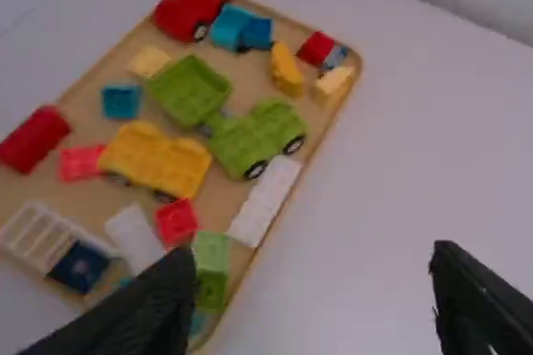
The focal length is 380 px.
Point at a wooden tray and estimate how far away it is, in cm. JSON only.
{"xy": [242, 273], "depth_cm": 33.4}
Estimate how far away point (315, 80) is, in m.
0.453
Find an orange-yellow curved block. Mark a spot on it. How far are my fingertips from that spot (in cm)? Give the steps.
Where the fingertips would meet: at (315, 264), depth ≈ 9.5 cm
Orange-yellow curved block: at (285, 71), depth ≈ 41.7 cm
Forward = object depth - fingertip depth = 41.7 - 9.5 = 32.2 cm
Right of the fingertips ≈ -3.2 cm
Down from the fingertips ≈ -9.7 cm
Total distance = sqrt(forward^2 + right^2 + down^2) = sqrt(32.2^2 + (-3.2)^2 + (-9.7)^2) = 33.8 cm
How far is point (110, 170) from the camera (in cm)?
34.7
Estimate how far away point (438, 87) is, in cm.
47.4
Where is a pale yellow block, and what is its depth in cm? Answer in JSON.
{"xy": [149, 63], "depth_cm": 41.6}
